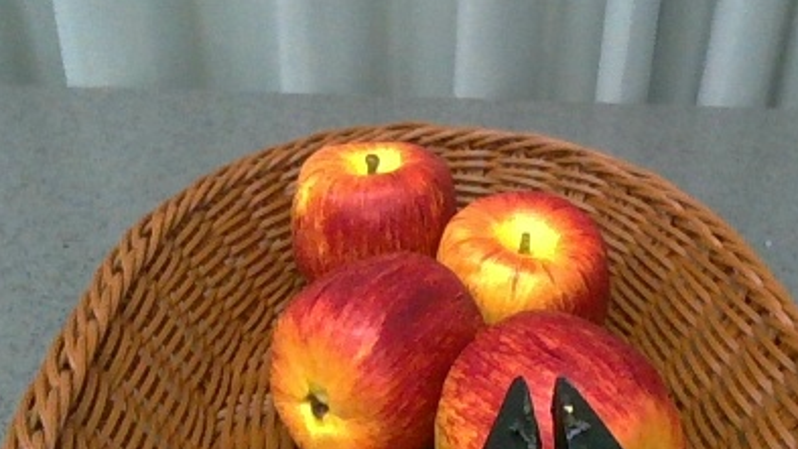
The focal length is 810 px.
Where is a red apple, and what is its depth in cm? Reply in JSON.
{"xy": [524, 248], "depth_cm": 29.4}
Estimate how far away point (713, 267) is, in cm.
30.6
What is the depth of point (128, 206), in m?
0.457
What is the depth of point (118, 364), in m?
0.263
